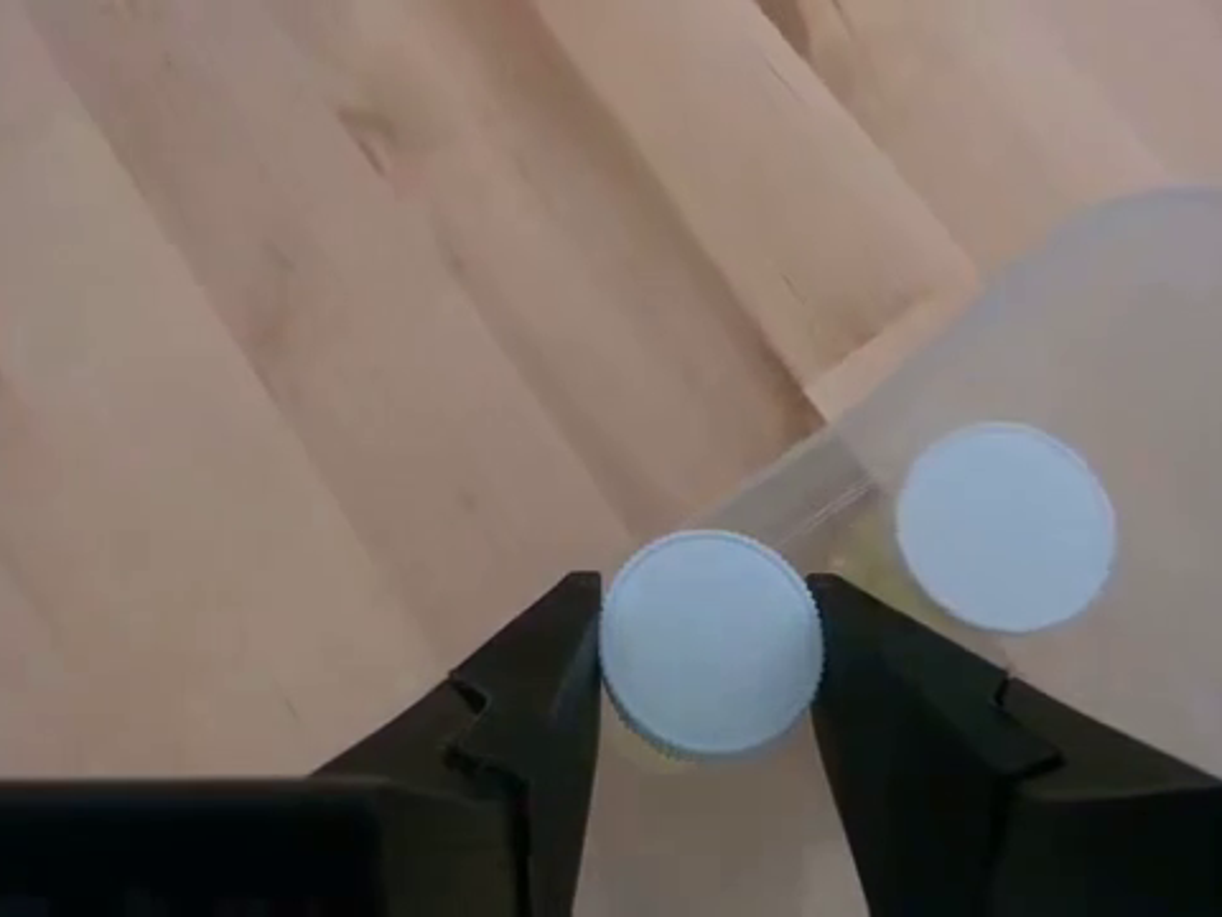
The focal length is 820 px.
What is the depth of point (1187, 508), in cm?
16.4
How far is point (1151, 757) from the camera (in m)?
0.061
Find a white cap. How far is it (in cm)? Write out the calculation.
Pixel: (709, 622)
Opposite edges: (710, 531), (710, 757)
Size in pixels = 757 - 531 = 226 px
Actual size ≈ 2.5 cm
Depth = focal length · actual size / size in pixels = 820 · 2.5 / 226 = 9.1 cm
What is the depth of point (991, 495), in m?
0.099
